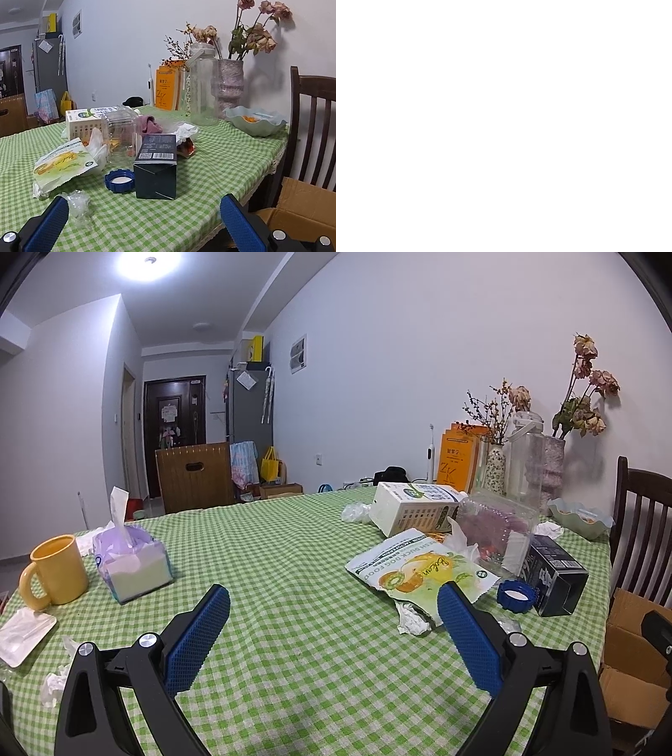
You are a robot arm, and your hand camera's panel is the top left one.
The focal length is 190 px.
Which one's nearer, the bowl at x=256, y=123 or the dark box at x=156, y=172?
the dark box
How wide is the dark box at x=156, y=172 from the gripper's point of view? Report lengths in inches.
2.3 inches
